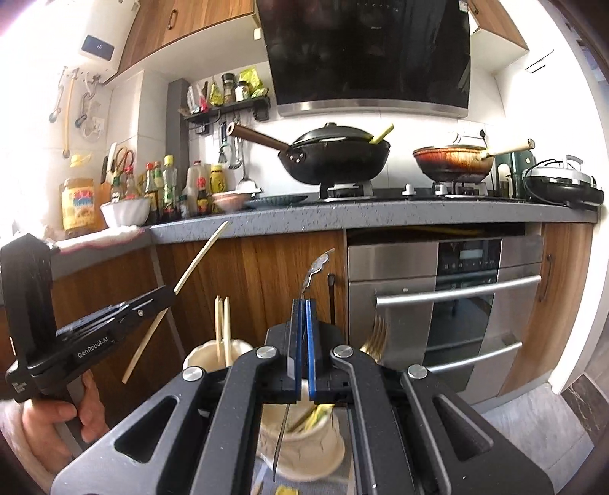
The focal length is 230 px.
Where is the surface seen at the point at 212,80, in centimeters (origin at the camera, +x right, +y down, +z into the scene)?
(-44.4, -84.5, 88.5)

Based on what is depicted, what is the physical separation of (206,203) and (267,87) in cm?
56.9

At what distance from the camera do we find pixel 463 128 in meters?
0.827

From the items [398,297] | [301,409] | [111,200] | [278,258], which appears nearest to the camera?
[301,409]

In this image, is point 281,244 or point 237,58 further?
point 237,58

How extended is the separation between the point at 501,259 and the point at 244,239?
61.3cm

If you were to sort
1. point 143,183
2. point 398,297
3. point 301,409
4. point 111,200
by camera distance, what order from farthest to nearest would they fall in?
point 143,183 → point 111,200 → point 398,297 → point 301,409

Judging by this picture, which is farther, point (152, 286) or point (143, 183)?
point (143, 183)

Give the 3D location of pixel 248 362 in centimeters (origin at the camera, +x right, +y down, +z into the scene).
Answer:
(-1.8, 3.8, 7.2)

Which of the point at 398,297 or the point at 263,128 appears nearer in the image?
the point at 398,297

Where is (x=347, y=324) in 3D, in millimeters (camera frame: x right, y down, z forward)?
(102, 168, 500)

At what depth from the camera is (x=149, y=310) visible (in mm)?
154

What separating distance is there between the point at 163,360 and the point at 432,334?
69.7 centimetres

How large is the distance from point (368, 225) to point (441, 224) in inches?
9.33

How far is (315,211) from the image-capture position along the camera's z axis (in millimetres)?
426

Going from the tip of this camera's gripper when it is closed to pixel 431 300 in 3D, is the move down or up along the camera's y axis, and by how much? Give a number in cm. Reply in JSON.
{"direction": "down", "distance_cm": 6.8}

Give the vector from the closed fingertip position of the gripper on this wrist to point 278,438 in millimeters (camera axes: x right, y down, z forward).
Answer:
(-22, 131, 29)

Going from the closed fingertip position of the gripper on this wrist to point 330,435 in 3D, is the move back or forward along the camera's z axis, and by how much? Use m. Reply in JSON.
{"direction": "forward", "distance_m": 0.049}

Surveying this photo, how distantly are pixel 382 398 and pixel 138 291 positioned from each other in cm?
58.1

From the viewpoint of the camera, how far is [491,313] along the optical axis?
447 mm

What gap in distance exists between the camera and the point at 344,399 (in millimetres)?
65

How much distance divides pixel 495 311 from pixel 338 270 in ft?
1.489

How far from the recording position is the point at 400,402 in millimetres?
62

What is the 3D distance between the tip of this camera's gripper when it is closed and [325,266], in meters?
0.349

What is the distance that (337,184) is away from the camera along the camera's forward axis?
0.678 meters

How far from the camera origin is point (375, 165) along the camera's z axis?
63.1cm

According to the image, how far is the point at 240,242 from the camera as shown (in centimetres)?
48.6
